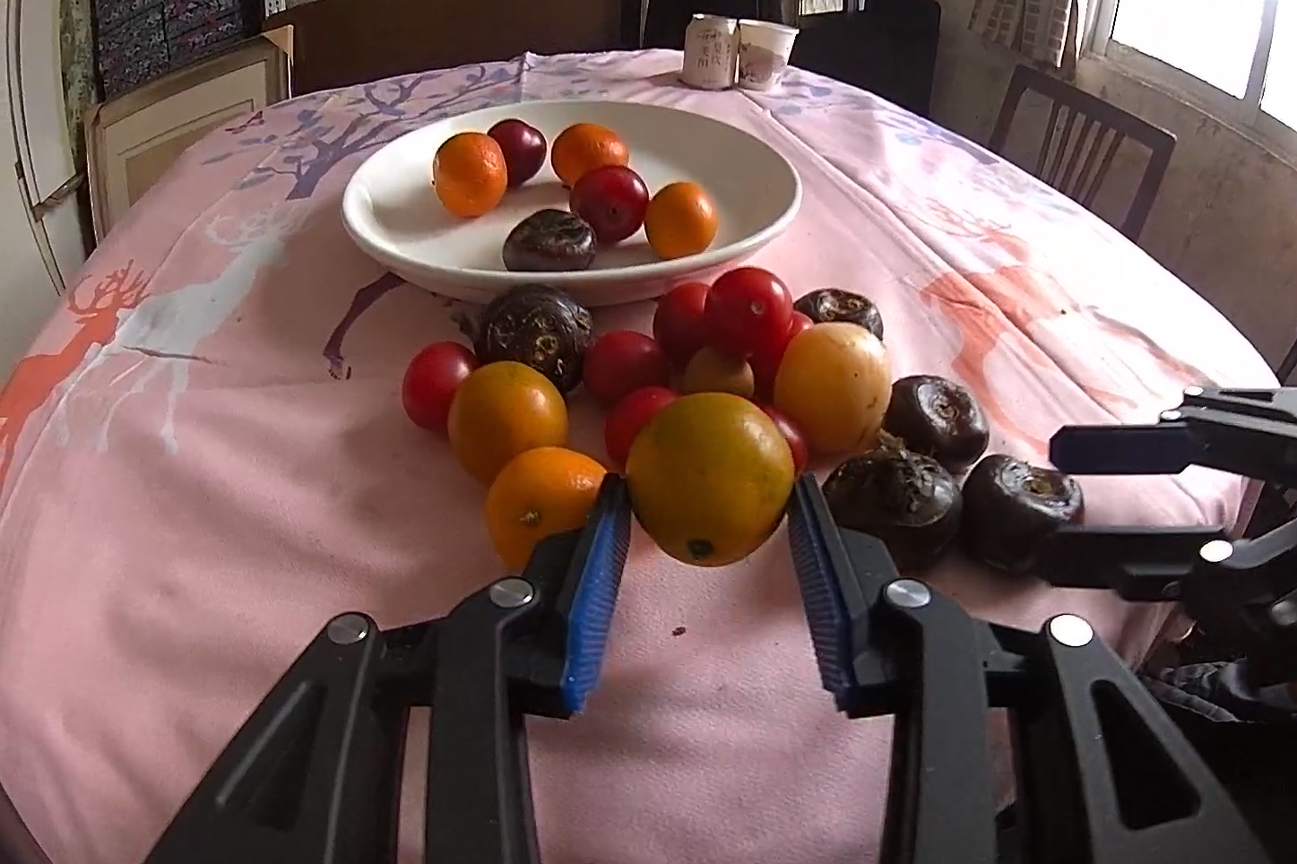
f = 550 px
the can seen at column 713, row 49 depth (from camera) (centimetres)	58.1
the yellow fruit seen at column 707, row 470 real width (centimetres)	3.5
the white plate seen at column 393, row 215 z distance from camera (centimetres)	26.6
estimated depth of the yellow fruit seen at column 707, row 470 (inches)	4.3
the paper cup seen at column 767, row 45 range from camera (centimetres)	58.6
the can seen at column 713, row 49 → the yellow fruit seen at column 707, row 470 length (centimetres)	60.8
